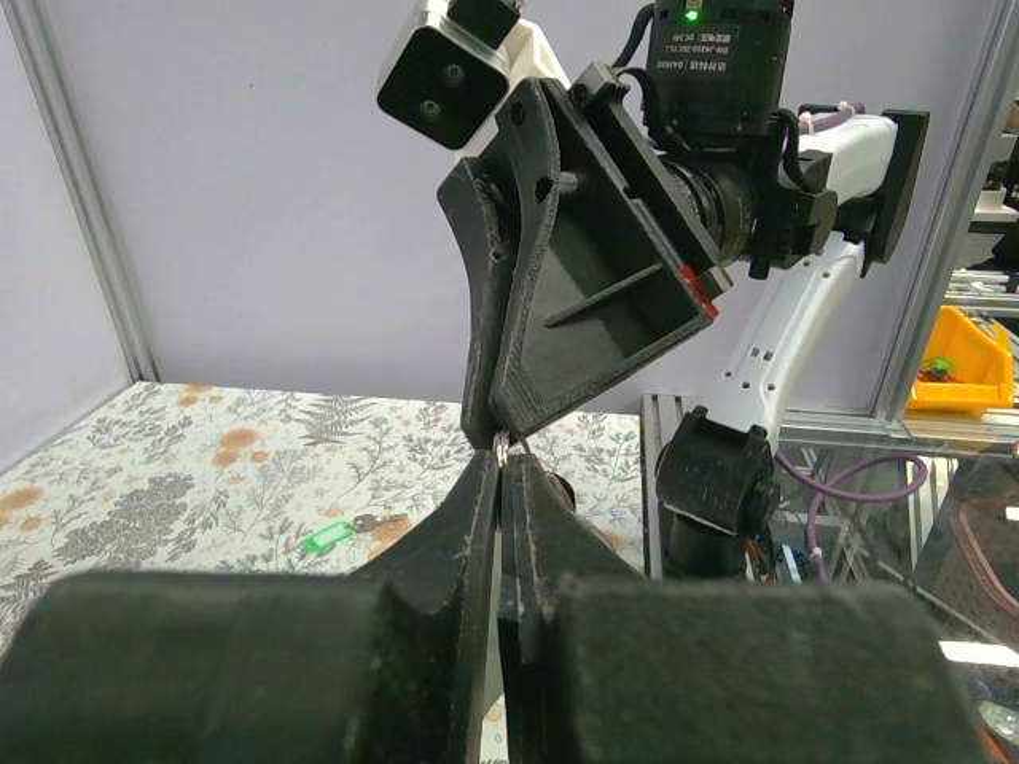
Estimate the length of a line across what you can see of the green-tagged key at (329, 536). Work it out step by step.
Actual size ≈ 4.6 cm
Edges: (306, 548), (352, 525)
Size in the image = √((352 − 306)² + (548 − 525)²) = 51 px
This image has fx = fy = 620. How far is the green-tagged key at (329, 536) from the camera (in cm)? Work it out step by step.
Depth = focal length × actual size ÷ size in the image = 620 × 4.6 ÷ 51 = 55.9 cm
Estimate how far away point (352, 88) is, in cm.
69.8
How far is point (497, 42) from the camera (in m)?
0.227
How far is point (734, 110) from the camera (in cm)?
24.7
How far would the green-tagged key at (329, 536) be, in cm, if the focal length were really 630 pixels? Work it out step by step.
Depth = focal length × actual size ÷ size in the image = 630 × 4.6 ÷ 51 = 56.8 cm
